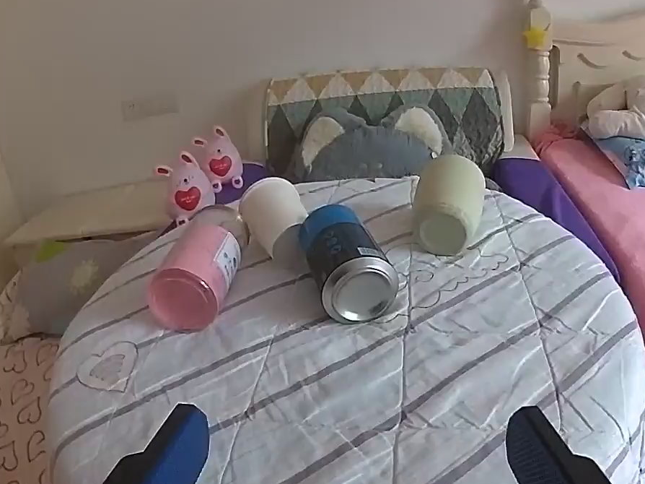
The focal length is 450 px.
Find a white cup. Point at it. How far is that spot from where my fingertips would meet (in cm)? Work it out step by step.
Where the fingertips would meet: pixel (359, 417), depth ≈ 12.9 cm
White cup: pixel (273, 212), depth ≈ 44.9 cm
Ahead = object depth − fingertip depth = 44.9 − 12.9 = 32.0 cm
Right of the fingertips ≈ -8.5 cm
Down from the fingertips ≈ -12.0 cm
Distance = √(ahead² + right² + down²) = √(32.0² + (-8.5)² + (-12.0)²) = 35.2 cm
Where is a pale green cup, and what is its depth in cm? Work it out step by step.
Position in the image: (449, 192)
Opposite edges: (414, 196), (481, 213)
Span in pixels = √((481 − 414)² + (213 − 196)²) = 69 px
True span ≈ 7.1 cm
Depth = focal length × true span / span in pixels = 450 × 7.1 / 69 = 46.3 cm
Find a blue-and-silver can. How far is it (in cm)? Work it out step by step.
Position in the image: (353, 274)
Opposite edges: (313, 276), (381, 250)
Span in pixels = √((381 − 313)² + (276 − 250)²) = 73 px
True span ≈ 5.9 cm
Depth = focal length × true span / span in pixels = 450 × 5.9 / 73 = 36.4 cm
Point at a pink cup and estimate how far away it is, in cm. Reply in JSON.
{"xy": [189, 287], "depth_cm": 35.8}
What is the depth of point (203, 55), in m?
1.282
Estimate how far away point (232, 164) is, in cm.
108.1
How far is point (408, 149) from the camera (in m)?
1.054
